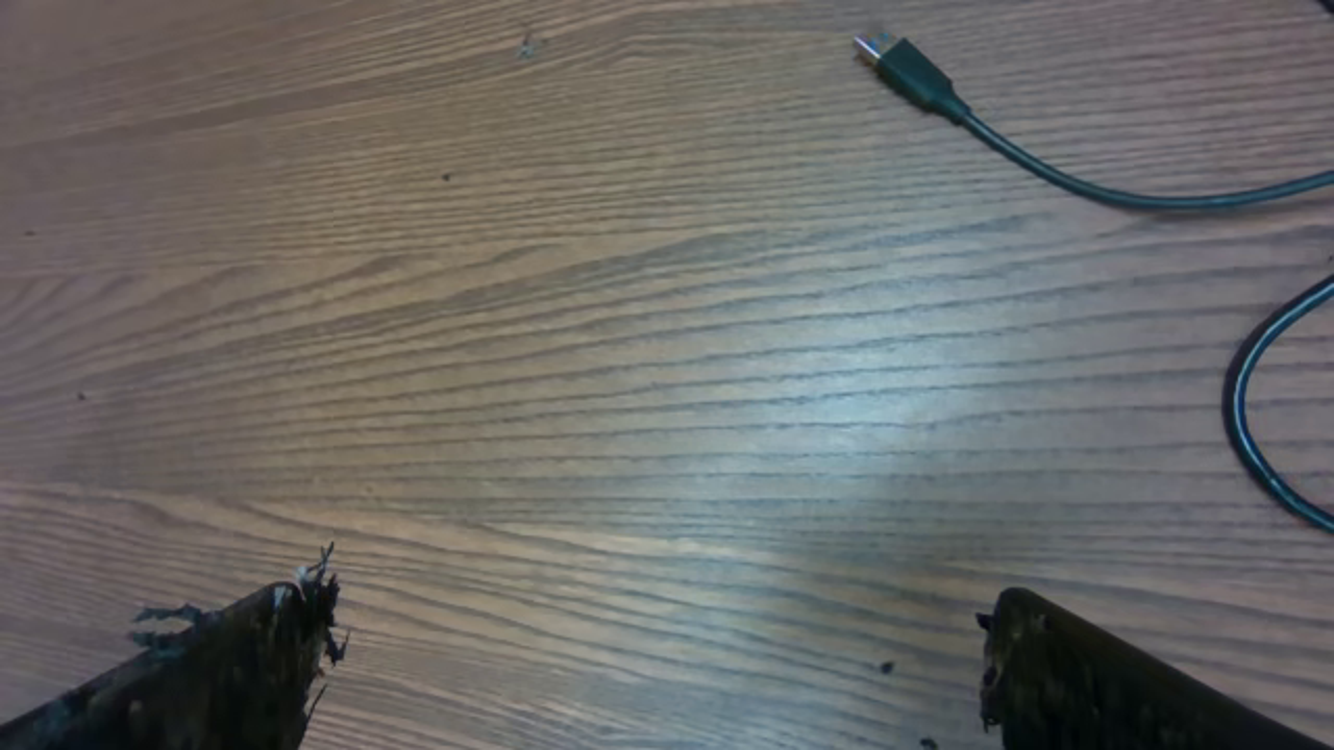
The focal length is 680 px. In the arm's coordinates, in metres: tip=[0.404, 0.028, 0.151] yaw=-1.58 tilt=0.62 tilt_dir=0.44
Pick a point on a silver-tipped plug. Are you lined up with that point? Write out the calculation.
Silver-tipped plug: at (911, 69)
Where the gripper would land if it went straight down: (794, 520)
Error right in the picture ≈ 0.047 m
Error up in the picture ≈ 0.161 m
Picture right, in the arm's axes = (cos(yaw), sin(yaw)) = (cos(-1.58), sin(-1.58)) = (-0.009, -1.000)
Picture up, in the arm's axes = (-sin(yaw), cos(yaw)) = (1.000, -0.009)
Move = error right * picture right + error up * picture up = 0.047 * (-0.009, -1.000) + 0.161 * (1.000, -0.009) = (0.161, -0.048) m
Goal = tip + move = (0.404, 0.028) + (0.161, -0.048) = (0.565, -0.020) m
Distance to move = sqrt(0.161^2 + (-0.048)^2) = 0.168 m
Lined up (within 0.02 m)? 0.168 >= 0.02, so no
